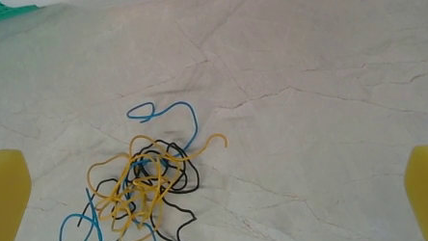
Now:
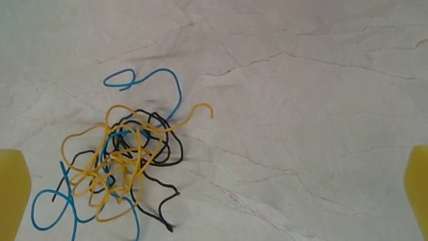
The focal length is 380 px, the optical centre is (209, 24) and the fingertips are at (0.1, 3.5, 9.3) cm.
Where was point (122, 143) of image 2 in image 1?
[143, 171]
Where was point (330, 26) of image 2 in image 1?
[332, 63]
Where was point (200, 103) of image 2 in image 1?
[214, 133]
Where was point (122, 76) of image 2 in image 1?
[143, 109]
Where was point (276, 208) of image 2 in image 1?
[286, 233]
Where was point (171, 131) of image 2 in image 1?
[188, 160]
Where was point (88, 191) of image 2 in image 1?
[110, 217]
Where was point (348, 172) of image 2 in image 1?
[352, 198]
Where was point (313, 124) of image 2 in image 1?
[319, 153]
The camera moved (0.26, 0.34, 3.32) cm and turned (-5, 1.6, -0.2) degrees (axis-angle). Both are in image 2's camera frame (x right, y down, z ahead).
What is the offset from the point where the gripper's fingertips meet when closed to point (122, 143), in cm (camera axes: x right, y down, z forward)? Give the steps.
Match in image 1: (143, 171)
Lens distortion: small
With the camera's turn undone = (143, 171) rotated by (5, -1.6, 0.2) degrees = (134, 134)
Disparity in x = 134 - 122 = 12 px
Pixels from centre = 134 - 209 = -75 px
Depth = (focal length × move right - pixels from centre × move ahead) / disparity = (380 × 0.26 - (-75) × 3.32) / 12 = (98.8 - (-249)) / 12 = 347.8 / 12 = 29.0 cm
Right of the camera = (x - centre x) × depth / focal length = (122 - 209) × 29.0 / 380 = -6.6 cm
Down from the camera = (y - centre y) × depth / focal length = (143 - 24) × 29.0 / 380 = 9.1 cm
Offset = (right, down, depth) - fingertips = (-6.6, 9.1, 29.0) - (0.1, 3.5, 9.3) = (-6.7, 5.6, 19.7) cm
Between the fingers? no
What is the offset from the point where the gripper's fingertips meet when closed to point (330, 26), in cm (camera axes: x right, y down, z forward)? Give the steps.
Match in image 1: (332, 63)
Lens distortion: small
With the camera's turn undone = (332, 63) rotated by (5, -1.6, 0.2) degrees = (320, 30)
Disparity in x = 320 - 330 = -10 px
Pixels from centre = 320 - 209 = 111 px
Depth = (focal length × move right - pixels from centre × move ahead) / disparity = (380 × 0.26 - 111 × 3.32) / (-10) = (98.8 - 368.52) / (-10) = -269.72 / (-10) = 27.0 cm
Right of the camera = (x - centre x) × depth / focal length = (330 - 209) × 27.0 / 380 = 8.6 cm
Down from the camera = (y - centre y) × depth / focal length = (26 - 24) × 27.0 / 380 = 0.1 cm
Offset = (right, down, depth) - fingertips = (8.6, 0.1, 27.0) - (0.1, 3.5, 9.3) = (8.5, -3.4, 17.7) cm
Between the fingers? no
